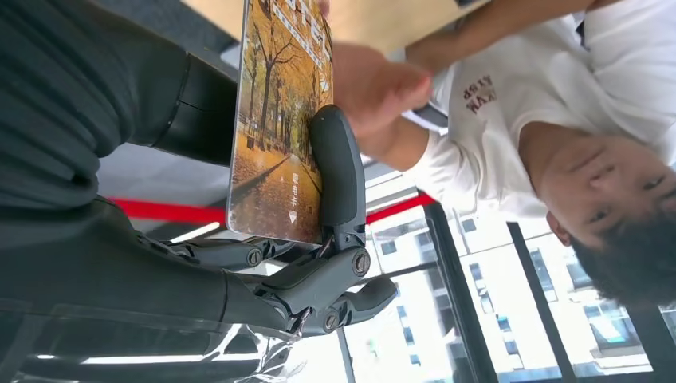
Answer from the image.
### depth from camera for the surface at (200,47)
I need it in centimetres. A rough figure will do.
Roughly 133 cm from the viewpoint.

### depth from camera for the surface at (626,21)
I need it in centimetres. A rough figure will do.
Roughly 50 cm from the viewpoint.

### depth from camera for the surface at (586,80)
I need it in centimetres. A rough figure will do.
Roughly 59 cm from the viewpoint.

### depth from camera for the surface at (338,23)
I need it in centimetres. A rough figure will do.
Roughly 54 cm from the viewpoint.

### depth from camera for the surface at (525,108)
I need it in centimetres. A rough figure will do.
Roughly 64 cm from the viewpoint.

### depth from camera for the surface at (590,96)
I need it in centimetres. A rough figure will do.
Roughly 58 cm from the viewpoint.

